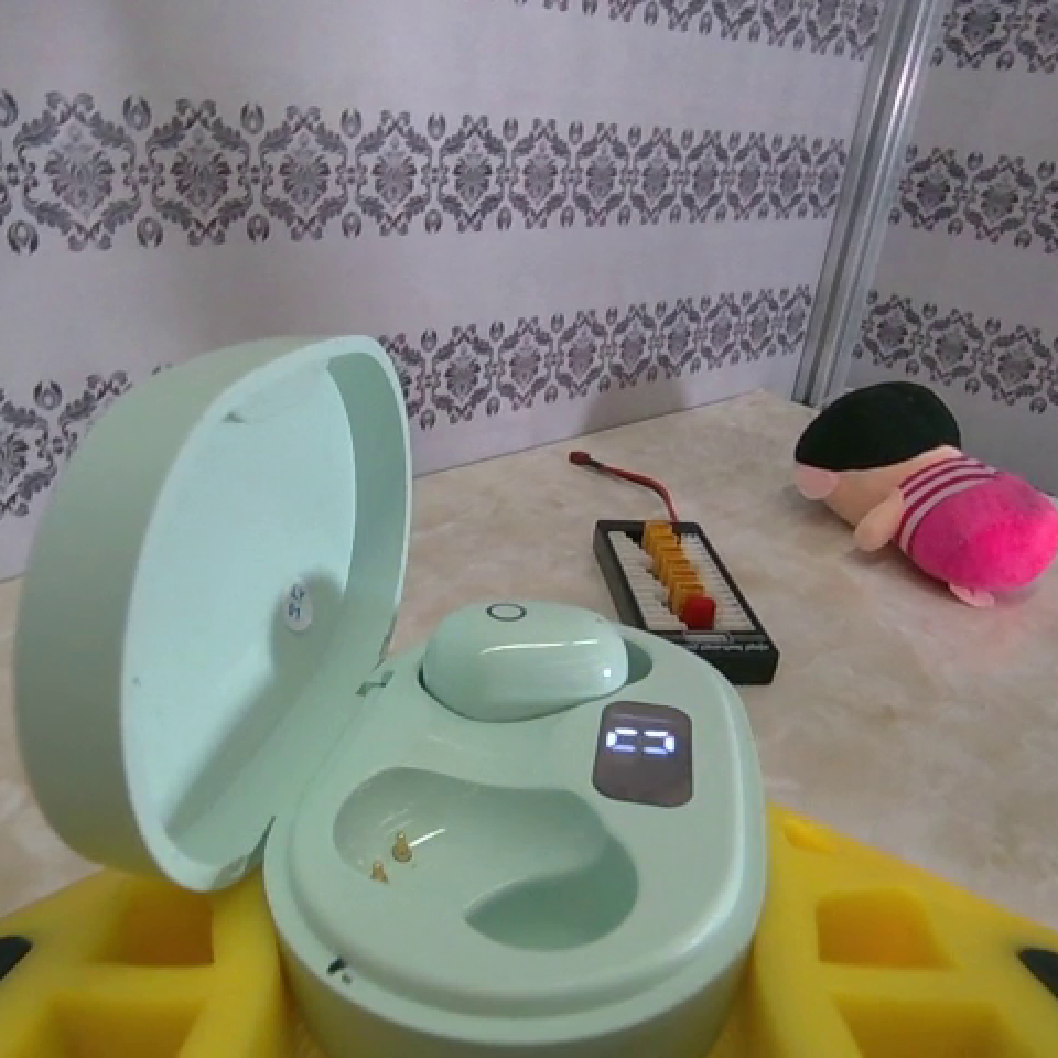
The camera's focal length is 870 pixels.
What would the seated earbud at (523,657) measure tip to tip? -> approximately 0.021 m
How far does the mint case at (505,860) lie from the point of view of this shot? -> approximately 0.069 m
